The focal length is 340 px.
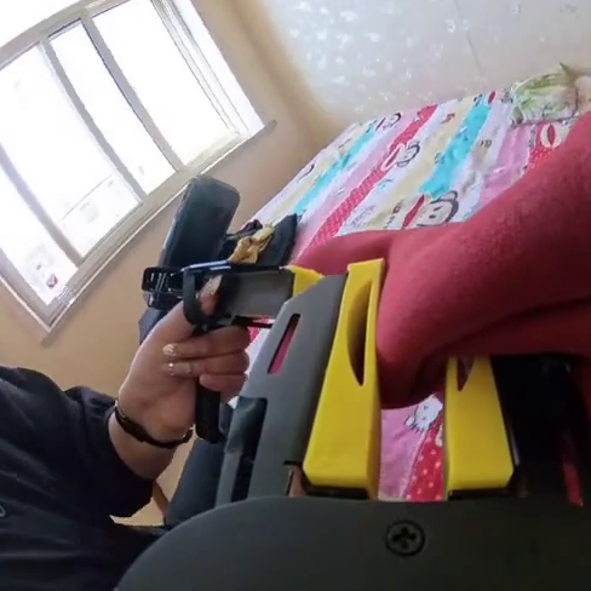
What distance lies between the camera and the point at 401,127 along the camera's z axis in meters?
1.527

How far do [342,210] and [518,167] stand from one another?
0.638m

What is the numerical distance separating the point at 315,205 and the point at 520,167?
83.0 centimetres

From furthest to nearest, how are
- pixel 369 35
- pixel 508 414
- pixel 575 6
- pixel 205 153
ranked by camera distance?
pixel 205 153 > pixel 369 35 > pixel 575 6 > pixel 508 414

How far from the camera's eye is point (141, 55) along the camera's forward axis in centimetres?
182.1

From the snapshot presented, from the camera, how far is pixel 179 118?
2.062m

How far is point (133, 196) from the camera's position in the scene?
1974 millimetres

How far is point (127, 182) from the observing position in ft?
6.306

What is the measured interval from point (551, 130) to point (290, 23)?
1707 millimetres

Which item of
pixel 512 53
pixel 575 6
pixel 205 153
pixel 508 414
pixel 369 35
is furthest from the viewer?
pixel 205 153

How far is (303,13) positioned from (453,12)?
3.025 ft

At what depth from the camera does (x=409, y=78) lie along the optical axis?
152.4 cm

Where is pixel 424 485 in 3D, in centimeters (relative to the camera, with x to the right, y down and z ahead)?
(17.1, 28.4, 43.3)

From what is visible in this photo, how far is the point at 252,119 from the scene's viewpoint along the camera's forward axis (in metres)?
2.169

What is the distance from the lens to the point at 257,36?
195.9cm

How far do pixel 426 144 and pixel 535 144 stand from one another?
485 mm

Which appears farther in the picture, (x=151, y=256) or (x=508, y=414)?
(x=151, y=256)

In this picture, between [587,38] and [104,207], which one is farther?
[104,207]

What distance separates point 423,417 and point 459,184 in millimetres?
727

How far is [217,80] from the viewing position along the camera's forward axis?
6.822 ft

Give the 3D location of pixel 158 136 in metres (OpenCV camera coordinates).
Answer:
(-0.917, -0.953, 1.985)

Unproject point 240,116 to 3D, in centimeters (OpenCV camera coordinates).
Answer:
(-44.8, -121.6, 222.6)

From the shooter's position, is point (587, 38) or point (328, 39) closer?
point (587, 38)
